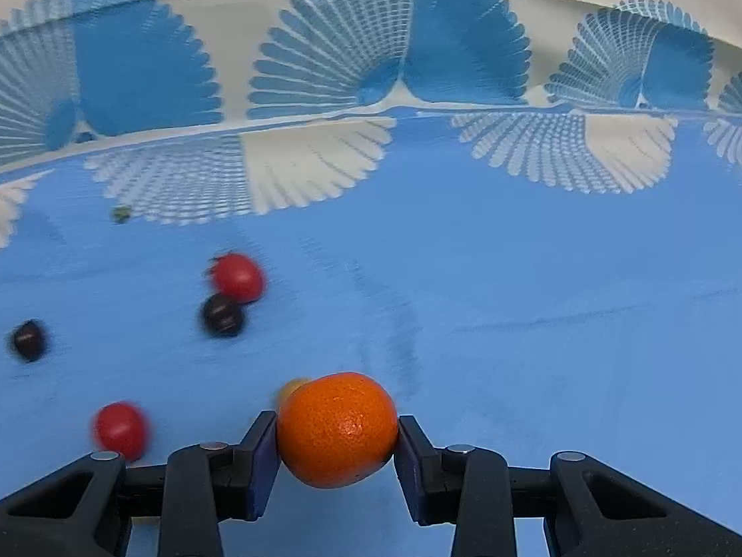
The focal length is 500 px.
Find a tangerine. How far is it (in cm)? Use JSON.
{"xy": [338, 427], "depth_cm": 12.4}
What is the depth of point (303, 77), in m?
0.410
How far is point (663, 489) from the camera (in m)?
0.210
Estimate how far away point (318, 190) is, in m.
0.363
